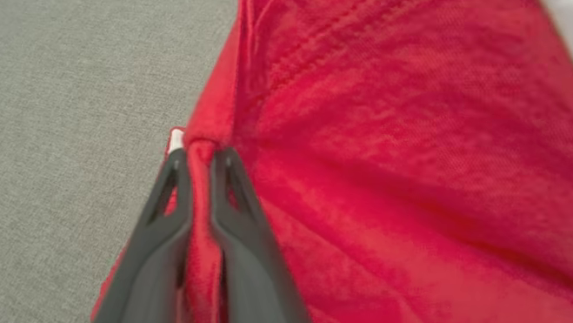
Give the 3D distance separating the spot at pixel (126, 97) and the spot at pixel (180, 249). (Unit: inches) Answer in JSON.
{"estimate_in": 8.4}

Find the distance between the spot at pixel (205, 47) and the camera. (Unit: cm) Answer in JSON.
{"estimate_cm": 27.9}

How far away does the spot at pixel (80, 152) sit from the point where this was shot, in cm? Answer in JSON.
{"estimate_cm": 24.1}

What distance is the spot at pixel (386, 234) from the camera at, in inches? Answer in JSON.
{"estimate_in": 4.9}

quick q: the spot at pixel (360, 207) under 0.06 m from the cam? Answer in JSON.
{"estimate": false}

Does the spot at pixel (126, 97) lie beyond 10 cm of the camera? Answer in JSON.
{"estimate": true}

